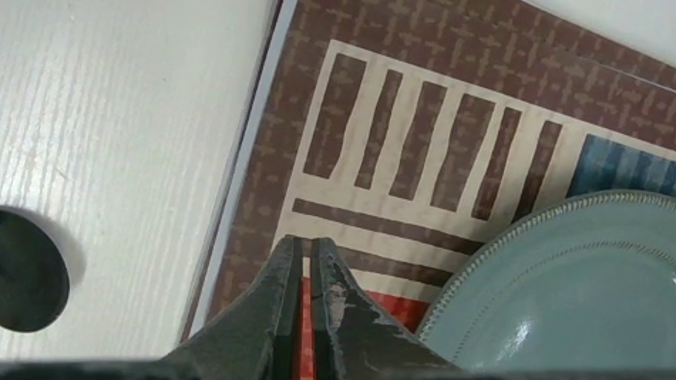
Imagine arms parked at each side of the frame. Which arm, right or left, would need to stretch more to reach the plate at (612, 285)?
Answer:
Left.
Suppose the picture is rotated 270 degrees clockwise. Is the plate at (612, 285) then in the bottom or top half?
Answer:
Top.
